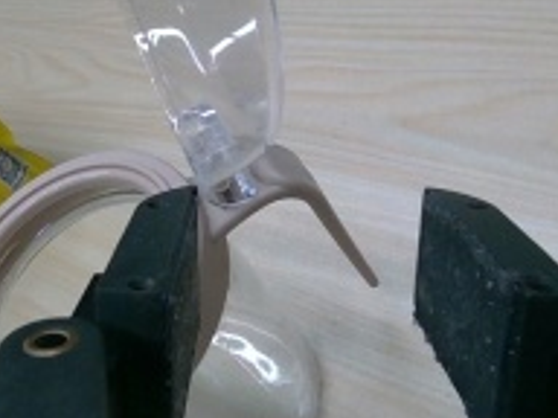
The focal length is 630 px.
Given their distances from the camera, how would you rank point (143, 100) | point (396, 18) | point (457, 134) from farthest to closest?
1. point (143, 100)
2. point (396, 18)
3. point (457, 134)

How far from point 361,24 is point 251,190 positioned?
19.9cm

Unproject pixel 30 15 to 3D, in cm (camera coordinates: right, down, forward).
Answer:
(-18.5, -14.4, 46.0)

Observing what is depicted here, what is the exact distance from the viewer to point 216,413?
22.3cm

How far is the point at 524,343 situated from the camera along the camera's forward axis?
0.07 m

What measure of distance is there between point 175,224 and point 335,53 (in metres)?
0.24

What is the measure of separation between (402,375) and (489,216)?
0.13m

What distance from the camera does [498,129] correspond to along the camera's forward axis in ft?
0.82

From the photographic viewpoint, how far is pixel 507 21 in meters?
0.28

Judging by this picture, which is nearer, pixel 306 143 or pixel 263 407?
pixel 263 407

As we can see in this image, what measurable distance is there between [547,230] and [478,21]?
11.6cm

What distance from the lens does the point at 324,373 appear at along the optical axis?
218mm

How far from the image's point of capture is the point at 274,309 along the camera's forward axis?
0.24 meters

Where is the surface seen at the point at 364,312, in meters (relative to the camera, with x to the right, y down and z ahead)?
(0.030, 0.036, 0.226)

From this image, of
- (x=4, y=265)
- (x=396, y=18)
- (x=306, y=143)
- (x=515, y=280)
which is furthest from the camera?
(x=396, y=18)

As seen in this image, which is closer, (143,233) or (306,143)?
(143,233)

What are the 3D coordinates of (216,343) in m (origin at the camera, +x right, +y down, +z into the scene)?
(-0.024, 0.051, 0.240)

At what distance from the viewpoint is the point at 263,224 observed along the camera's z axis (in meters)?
0.27

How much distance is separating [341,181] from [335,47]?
85mm

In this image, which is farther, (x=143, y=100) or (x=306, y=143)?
(x=143, y=100)

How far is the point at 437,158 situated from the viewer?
0.25 m

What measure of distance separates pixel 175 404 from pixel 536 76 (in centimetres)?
22.8

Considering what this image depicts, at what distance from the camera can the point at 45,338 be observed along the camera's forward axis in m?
0.07
